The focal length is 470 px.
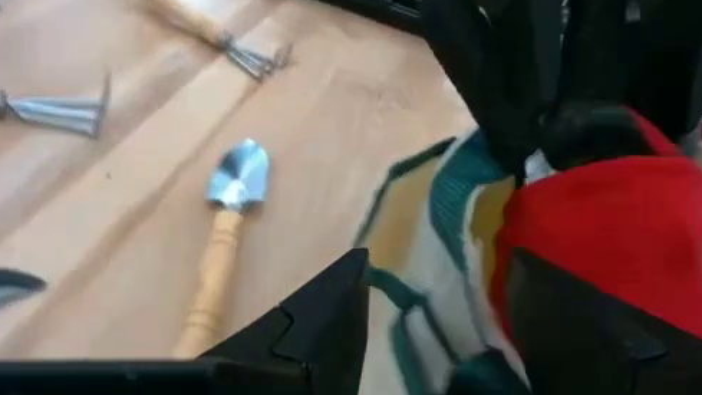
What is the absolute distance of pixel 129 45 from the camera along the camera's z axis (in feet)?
1.26

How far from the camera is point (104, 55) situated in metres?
0.37

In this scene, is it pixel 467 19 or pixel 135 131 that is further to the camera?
pixel 135 131

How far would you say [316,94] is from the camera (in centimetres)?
39.3

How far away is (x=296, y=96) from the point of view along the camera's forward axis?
0.38 m

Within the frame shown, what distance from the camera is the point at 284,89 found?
38.7cm

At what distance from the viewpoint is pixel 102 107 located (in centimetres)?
32.1

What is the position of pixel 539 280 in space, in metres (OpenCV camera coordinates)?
(0.035, 0.015, 0.084)

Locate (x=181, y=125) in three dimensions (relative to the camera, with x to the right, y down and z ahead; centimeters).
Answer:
(-11.5, -4.9, 32.9)

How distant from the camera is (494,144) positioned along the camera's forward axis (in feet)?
0.48

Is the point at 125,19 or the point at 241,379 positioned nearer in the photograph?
the point at 241,379

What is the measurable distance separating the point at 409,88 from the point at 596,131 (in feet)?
1.03

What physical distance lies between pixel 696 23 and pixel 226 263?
22.1 cm

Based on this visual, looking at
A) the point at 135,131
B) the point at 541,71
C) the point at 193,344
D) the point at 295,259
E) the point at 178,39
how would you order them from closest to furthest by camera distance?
the point at 541,71 < the point at 193,344 < the point at 295,259 < the point at 135,131 < the point at 178,39

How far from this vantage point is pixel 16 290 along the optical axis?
0.22 metres

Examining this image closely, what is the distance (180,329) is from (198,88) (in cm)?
20.2

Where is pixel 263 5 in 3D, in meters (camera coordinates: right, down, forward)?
(-0.090, -0.199, 0.486)

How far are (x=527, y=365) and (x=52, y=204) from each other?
0.26 metres

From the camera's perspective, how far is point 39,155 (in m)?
0.28

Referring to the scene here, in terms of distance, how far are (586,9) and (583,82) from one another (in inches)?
1.06

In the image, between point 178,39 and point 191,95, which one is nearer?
point 191,95

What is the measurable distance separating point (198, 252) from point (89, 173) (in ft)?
0.28

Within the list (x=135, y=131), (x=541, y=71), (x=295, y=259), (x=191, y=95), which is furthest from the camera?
(x=191, y=95)
